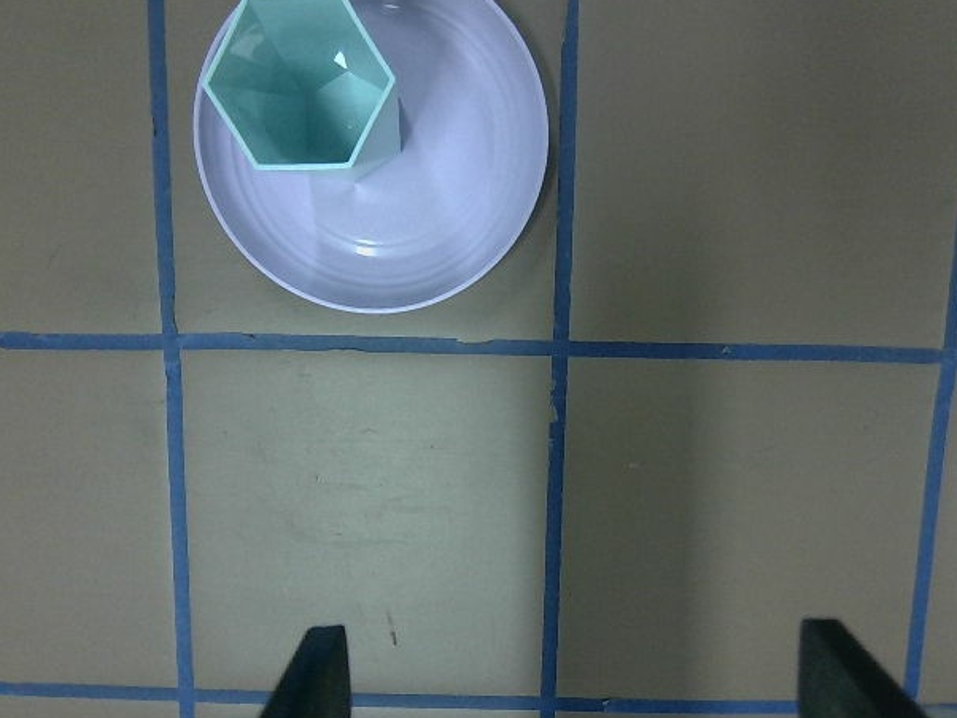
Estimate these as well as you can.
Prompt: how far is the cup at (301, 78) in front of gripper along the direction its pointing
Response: It's 0.27 m.

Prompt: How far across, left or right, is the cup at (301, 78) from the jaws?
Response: That's 0.13 m to the left.

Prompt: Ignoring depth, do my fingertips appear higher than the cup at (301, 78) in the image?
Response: No.

